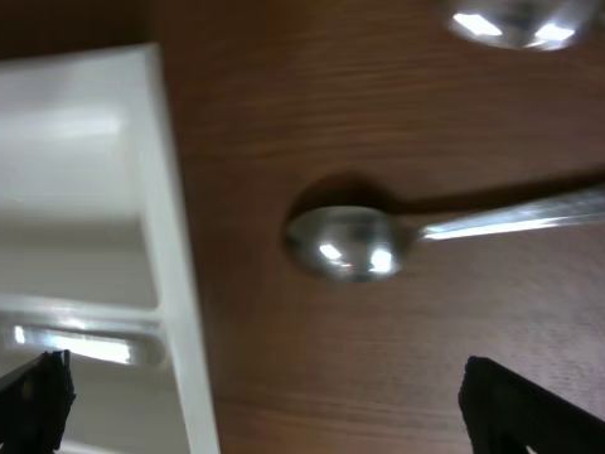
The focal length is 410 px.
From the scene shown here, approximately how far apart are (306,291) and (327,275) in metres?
0.016

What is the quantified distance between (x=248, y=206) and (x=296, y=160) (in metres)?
0.036

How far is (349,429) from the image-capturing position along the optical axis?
0.830 feet

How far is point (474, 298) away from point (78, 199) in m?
0.227

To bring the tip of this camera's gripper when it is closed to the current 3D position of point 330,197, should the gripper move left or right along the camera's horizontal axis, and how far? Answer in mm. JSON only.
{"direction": "right", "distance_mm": 23}

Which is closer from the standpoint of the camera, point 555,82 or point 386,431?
point 555,82

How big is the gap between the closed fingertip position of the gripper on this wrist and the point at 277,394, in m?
0.176

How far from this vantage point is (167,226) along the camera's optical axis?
0.176 meters

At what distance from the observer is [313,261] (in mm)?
220

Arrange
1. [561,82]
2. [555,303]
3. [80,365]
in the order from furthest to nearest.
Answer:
1. [80,365]
2. [555,303]
3. [561,82]

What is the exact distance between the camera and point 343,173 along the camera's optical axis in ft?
0.662

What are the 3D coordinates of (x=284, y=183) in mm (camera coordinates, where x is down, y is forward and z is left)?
(-22, 209, 10)

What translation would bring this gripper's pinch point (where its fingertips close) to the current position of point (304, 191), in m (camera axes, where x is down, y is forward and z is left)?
(-0.053, 0.114, -0.010)

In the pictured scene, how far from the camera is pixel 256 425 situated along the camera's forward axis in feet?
0.879

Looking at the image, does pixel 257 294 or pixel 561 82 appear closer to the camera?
pixel 561 82

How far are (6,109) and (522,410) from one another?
259mm

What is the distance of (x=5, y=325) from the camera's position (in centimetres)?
28.4

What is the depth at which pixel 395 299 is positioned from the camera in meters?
0.219

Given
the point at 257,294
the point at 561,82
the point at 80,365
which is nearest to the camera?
the point at 561,82

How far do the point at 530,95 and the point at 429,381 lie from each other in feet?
0.495

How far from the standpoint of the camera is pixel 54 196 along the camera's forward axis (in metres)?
0.237

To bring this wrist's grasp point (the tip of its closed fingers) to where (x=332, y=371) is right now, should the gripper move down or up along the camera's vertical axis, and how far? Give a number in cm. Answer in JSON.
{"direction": "down", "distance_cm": 5.0}

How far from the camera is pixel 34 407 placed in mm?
76

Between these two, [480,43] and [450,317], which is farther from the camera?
[450,317]

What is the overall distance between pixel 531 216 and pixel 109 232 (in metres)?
0.224

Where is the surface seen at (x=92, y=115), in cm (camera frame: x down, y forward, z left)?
(-6.1, 21.2, 11.5)

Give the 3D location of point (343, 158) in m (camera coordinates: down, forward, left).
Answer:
(-0.033, 0.199, -0.019)
